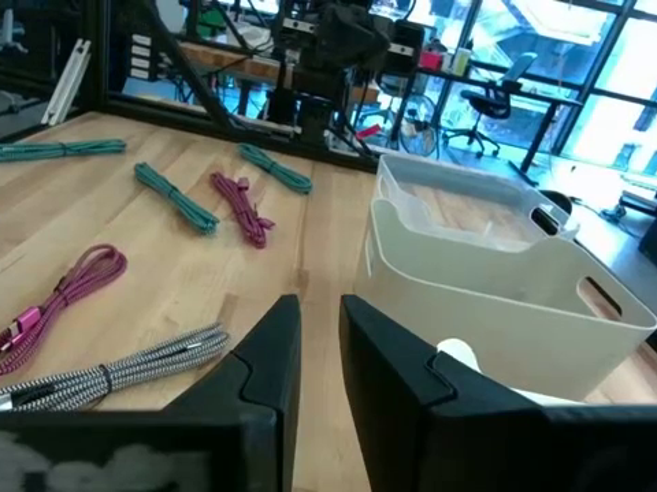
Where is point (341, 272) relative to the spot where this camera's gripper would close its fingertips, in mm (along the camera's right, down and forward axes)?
(11, 8, 325)

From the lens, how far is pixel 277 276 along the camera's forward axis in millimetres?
401

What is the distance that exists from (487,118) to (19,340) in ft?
16.11

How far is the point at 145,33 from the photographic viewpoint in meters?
0.65

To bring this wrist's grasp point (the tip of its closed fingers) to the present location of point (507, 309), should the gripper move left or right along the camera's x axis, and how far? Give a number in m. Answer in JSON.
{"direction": "right", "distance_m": 0.114}

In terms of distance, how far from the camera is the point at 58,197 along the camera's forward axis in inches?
16.66

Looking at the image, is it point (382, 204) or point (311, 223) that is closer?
point (382, 204)

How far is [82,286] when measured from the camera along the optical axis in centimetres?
31.2

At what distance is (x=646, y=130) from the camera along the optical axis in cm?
447.1

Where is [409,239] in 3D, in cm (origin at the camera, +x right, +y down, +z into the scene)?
(7.3, -0.6, 41.9)

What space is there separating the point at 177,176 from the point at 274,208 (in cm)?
12.8

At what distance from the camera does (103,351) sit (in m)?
0.27

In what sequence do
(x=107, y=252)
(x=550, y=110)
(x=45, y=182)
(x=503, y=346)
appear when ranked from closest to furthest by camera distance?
(x=503, y=346)
(x=107, y=252)
(x=45, y=182)
(x=550, y=110)

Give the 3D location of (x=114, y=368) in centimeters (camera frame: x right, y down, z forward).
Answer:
(-12.5, 7.1, 25.0)

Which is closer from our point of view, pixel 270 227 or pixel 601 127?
pixel 270 227

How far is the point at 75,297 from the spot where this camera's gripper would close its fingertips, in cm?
26.5

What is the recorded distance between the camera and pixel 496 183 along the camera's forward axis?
0.74 meters

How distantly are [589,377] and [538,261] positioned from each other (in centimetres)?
12.8

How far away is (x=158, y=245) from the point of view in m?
0.39

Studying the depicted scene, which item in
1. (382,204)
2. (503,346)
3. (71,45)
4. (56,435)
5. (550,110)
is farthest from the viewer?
(550,110)

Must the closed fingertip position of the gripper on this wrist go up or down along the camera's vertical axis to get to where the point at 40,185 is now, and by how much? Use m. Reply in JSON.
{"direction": "up", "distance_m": 0.081}

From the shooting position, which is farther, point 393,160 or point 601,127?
point 601,127

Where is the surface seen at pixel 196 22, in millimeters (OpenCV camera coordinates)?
(-535, -906, 1755)

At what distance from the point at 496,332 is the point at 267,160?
0.42 m

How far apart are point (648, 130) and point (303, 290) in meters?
5.20

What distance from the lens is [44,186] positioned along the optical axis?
43.5 centimetres

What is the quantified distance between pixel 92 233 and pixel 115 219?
1.38 inches
